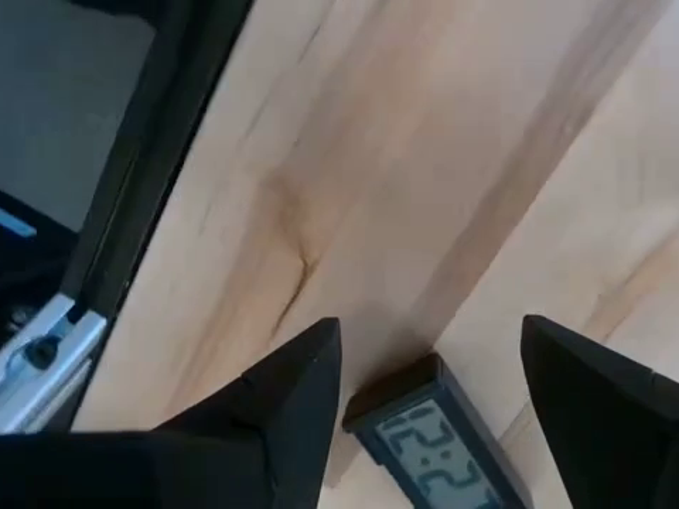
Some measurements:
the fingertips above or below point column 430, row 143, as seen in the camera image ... Below
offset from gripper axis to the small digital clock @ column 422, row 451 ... Left: 0 in and down: 2 in
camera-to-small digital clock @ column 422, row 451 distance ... 6 in
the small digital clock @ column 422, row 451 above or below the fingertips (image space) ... Below
